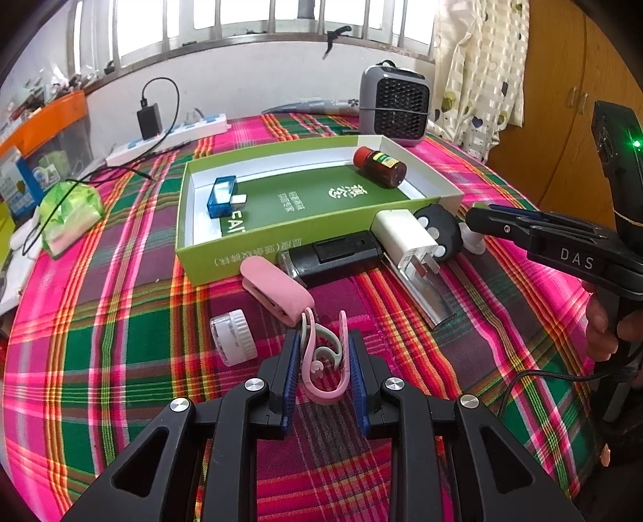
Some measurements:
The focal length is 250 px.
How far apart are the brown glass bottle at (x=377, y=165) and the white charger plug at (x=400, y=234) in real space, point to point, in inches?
Roughly 5 inches

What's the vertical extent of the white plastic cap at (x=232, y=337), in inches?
Roughly 1 inch

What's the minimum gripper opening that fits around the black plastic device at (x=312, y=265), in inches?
Roughly 1 inch

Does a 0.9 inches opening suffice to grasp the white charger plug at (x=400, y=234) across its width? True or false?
False

